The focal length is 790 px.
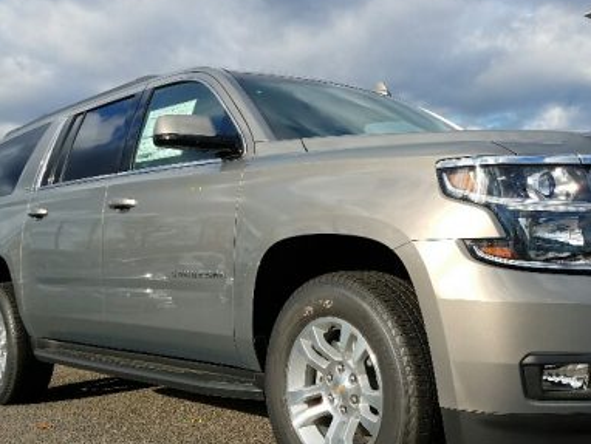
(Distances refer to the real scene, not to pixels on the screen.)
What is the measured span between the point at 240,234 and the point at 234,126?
0.62 meters

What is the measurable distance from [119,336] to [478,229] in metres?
2.34

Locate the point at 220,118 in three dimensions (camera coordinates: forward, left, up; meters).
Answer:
(3.86, 0.36, 0.50)

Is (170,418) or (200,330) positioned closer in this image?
(200,330)

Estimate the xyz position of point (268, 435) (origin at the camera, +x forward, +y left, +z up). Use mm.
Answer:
(4074, 140, -1108)

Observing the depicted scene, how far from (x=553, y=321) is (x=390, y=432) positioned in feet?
2.20

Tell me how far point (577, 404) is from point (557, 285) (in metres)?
0.39

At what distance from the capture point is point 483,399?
245cm

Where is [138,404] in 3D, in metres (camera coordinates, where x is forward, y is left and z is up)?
(5.19, 1.01, -1.19)

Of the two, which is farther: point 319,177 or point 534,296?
point 319,177

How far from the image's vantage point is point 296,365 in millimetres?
3070

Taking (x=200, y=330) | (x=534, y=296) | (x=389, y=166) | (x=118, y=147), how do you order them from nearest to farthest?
(x=534, y=296), (x=389, y=166), (x=200, y=330), (x=118, y=147)

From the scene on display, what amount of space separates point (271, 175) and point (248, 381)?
0.89m

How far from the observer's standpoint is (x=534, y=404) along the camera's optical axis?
2419 mm

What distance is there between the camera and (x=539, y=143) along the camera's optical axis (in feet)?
8.81

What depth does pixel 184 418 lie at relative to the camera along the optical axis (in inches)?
182

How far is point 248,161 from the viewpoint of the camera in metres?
3.50

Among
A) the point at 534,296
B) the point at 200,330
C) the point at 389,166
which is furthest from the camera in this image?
the point at 200,330

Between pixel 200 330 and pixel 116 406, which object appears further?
pixel 116 406

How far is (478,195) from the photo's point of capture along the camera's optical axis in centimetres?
256

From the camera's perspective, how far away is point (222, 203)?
352 centimetres

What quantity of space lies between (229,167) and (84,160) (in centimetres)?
165

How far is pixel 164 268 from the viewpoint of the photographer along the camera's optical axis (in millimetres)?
3768
